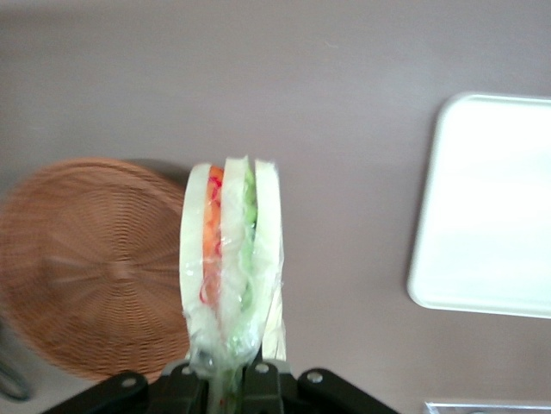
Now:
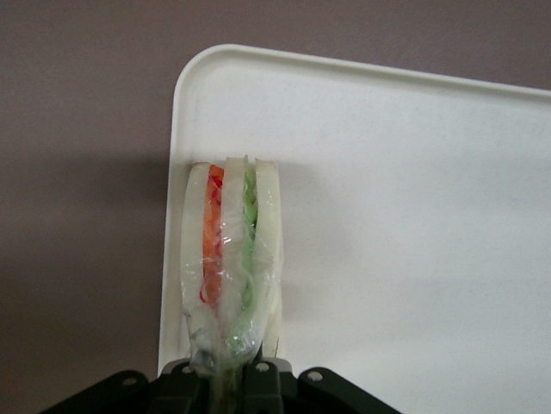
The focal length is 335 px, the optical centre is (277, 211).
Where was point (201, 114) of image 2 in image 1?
[449, 130]
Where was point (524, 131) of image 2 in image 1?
out of view
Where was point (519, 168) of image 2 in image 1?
out of view
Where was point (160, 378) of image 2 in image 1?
on the gripper
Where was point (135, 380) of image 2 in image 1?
on the gripper
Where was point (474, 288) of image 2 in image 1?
out of view
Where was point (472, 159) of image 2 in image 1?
out of view
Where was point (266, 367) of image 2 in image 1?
on the gripper
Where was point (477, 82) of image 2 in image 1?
out of view
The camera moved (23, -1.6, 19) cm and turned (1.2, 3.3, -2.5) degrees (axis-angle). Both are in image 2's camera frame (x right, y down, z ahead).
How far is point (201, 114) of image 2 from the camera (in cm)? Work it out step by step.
Same point in image 1: (449, 130)
Lens distortion: small
Without the rotation = (449, 130) rotated by (-1.2, -3.3, 2.5) degrees = (428, 146)
Shift in x = 428 - 201 = 227 px
Pixels from centre = 428 - 277 = 151 px
Depth = (focal length * move right - pixels from centre * move ahead) / shift = (335 * 23 - 151 * 19) / 227 = (7705 - 2869) / 227 = 4836 / 227 = 21.3 cm
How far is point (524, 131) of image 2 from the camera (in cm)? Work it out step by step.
Same point in image 1: out of view, so can't triangulate
Estimated depth ~ 21.9 cm
